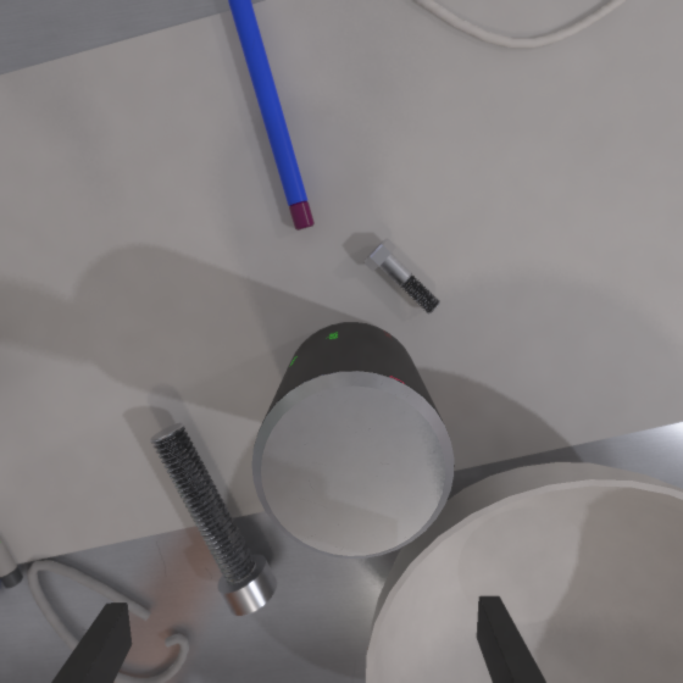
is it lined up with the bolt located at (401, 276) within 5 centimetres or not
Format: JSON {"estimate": false}
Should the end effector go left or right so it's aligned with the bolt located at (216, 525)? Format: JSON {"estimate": "left"}
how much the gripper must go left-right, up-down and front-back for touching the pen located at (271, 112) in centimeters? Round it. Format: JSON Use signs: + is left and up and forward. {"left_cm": 2, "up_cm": 18, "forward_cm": 13}
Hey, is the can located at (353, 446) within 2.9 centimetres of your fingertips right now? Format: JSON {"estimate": false}
